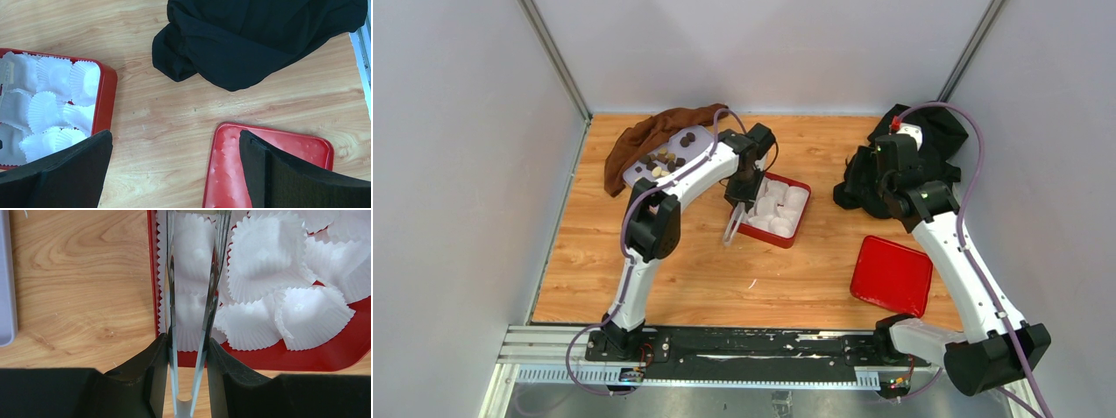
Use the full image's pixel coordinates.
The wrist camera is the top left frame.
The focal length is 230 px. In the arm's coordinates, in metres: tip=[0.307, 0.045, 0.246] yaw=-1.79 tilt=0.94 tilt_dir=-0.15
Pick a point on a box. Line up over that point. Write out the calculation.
Box: pixel (107, 91)
Going straight down, the gripper lands at: (192, 127)
Gap right in the image: about -0.132 m
Gap up in the image: about 0.056 m
Image right, in the arm's axes = (cos(yaw), sin(yaw)) = (cos(-1.79), sin(-1.79)) = (-0.217, -0.976)
Image up, in the arm's axes = (-sin(yaw), cos(yaw)) = (0.976, -0.217)
Move = gap right * image right + gap up * image up = -0.132 * (-0.217, -0.976) + 0.056 * (0.976, -0.217) = (0.083, 0.117) m
Goal = tip + move = (0.307, 0.045) + (0.083, 0.117) = (0.390, 0.162) m
Distance to move = sqrt(0.083^2 + 0.117^2) = 0.143 m
Lined up already (within 0.02 m)? 0.143 >= 0.02, so no
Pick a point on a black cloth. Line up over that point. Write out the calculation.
Black cloth: pixel (258, 28)
Going straight down, the gripper lands at: (192, 127)
Gap right in the image: about 0.099 m
Gap up in the image: about 0.147 m
Image right, in the arm's axes = (cos(yaw), sin(yaw)) = (cos(-1.79), sin(-1.79)) = (-0.217, -0.976)
Image up, in the arm's axes = (-sin(yaw), cos(yaw)) = (0.976, -0.217)
Move = gap right * image right + gap up * image up = 0.099 * (-0.217, -0.976) + 0.147 * (0.976, -0.217) = (0.122, -0.129) m
Goal = tip + move = (0.307, 0.045) + (0.122, -0.129) = (0.429, -0.084) m
Distance to move = sqrt(0.122^2 + (-0.129)^2) = 0.178 m
Lined up already (within 0.02 m)? 0.178 >= 0.02, so no
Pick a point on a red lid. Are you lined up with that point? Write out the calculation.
Red lid: pixel (231, 187)
Going straight down, the gripper lands at: (192, 127)
Gap right in the image: about 0.065 m
Gap up in the image: about -0.097 m
Image right, in the arm's axes = (cos(yaw), sin(yaw)) = (cos(-1.79), sin(-1.79)) = (-0.217, -0.976)
Image up, in the arm's axes = (-sin(yaw), cos(yaw)) = (0.976, -0.217)
Move = gap right * image right + gap up * image up = 0.065 * (-0.217, -0.976) + (-0.097) * (0.976, -0.217) = (-0.109, -0.042) m
Goal = tip + move = (0.307, 0.045) + (-0.109, -0.042) = (0.198, 0.003) m
Distance to move = sqrt((-0.109)^2 + (-0.042)^2) = 0.117 m
Lined up (within 0.02 m)? 0.117 >= 0.02, so no
